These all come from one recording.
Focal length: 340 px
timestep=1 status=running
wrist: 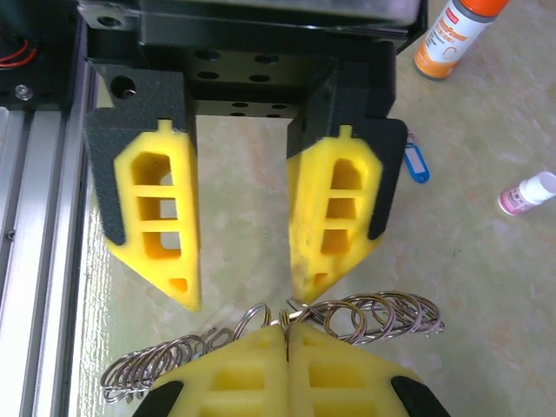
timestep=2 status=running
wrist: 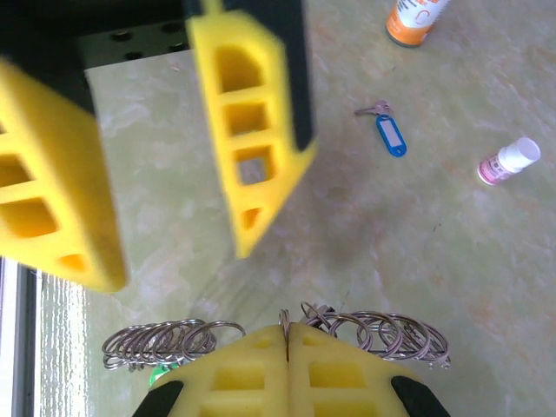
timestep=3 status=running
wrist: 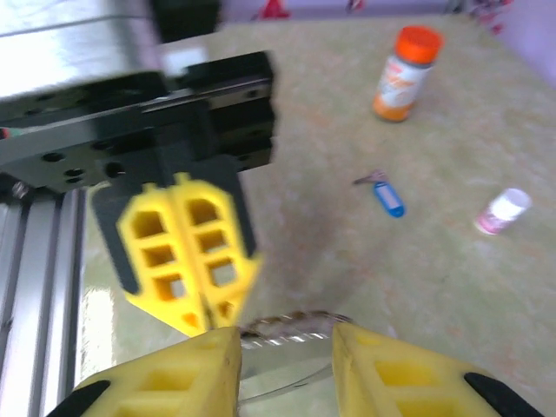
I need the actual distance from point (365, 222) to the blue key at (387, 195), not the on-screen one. 1.8 inches.
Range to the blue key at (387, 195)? 15.1 inches.
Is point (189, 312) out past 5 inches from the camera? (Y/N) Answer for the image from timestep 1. Y.
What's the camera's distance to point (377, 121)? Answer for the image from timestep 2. 13.7 inches.
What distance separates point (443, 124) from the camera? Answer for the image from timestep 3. 18.6 inches.
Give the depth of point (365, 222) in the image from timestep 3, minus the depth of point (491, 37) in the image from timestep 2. -3.1 inches.
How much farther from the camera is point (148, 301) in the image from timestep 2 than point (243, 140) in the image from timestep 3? 3.8 inches.
